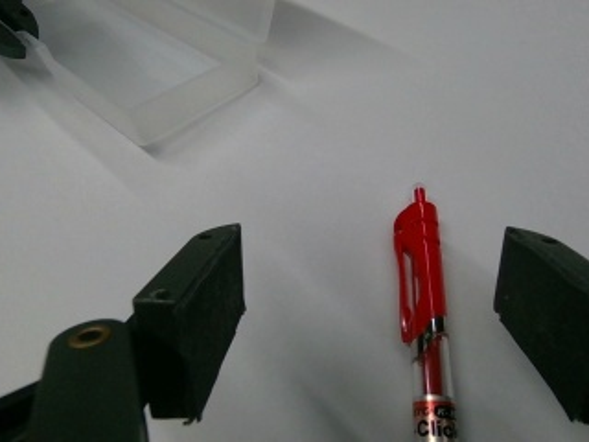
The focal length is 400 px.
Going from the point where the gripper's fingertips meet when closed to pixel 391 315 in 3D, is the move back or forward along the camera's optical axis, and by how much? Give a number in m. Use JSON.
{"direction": "forward", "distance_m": 0.018}

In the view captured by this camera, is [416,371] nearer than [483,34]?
Yes

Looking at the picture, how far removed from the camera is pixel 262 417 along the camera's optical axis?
0.117 m

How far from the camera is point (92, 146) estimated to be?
0.625 ft

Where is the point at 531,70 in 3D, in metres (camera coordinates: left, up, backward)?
(-0.118, 0.075, -0.189)

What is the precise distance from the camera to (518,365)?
0.378 feet

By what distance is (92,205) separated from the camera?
171mm

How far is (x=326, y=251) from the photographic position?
0.477 ft

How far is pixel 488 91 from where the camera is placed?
0.602 feet

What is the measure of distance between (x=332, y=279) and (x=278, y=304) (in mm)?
20

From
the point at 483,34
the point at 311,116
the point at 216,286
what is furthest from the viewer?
the point at 483,34

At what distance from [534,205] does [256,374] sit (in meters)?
0.119

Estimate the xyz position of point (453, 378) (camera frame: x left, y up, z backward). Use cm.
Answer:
(-4.8, -4.7, -11.6)

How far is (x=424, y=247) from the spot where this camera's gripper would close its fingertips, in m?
0.030

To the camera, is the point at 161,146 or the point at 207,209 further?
the point at 161,146

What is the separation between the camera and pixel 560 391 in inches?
2.85

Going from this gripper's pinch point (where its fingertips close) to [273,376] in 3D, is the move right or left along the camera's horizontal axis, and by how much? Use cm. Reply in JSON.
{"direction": "left", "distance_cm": 2.5}

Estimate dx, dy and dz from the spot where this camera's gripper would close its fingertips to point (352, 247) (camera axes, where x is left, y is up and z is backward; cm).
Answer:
(-0.2, -0.1, -3.4)

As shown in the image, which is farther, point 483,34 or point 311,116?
point 483,34

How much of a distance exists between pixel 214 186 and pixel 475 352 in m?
0.116

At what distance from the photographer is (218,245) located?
87 millimetres

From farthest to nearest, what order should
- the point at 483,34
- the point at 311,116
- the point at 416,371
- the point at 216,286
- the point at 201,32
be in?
the point at 201,32
the point at 483,34
the point at 311,116
the point at 416,371
the point at 216,286

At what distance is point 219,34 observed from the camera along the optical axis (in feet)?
0.752

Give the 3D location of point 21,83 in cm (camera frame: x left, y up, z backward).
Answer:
(14.4, 7.3, -22.5)

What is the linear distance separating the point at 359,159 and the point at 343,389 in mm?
92

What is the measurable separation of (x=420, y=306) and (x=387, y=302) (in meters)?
0.014

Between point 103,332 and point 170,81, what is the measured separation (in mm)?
172
